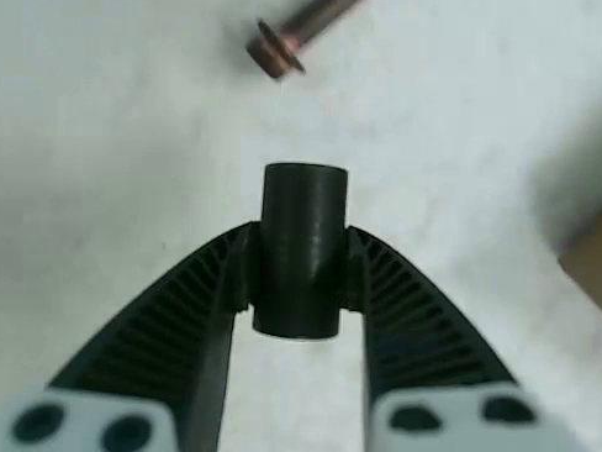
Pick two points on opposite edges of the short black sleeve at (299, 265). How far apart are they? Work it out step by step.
Real size: about 3.8 cm
Opposite edges: (294, 337), (307, 163)
Size in the image = sqrt((307 - 294)^2 + (337 - 163)^2) = 174 px
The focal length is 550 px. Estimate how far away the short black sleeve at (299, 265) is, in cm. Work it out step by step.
Distance = focal length * real size / size in the image = 550 * 3.8 / 174 = 12.0 cm
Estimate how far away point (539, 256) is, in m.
0.189
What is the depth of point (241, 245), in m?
0.118
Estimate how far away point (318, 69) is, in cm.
17.5
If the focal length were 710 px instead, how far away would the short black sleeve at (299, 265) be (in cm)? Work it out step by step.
Distance = focal length * real size / size in the image = 710 * 3.8 / 174 = 15.5 cm
